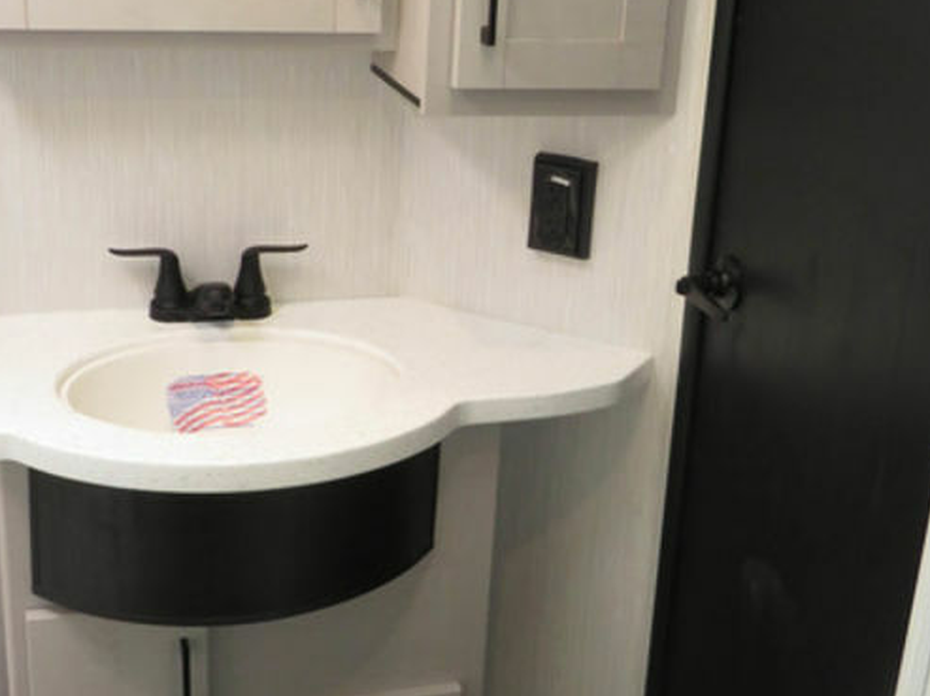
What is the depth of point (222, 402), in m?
1.698
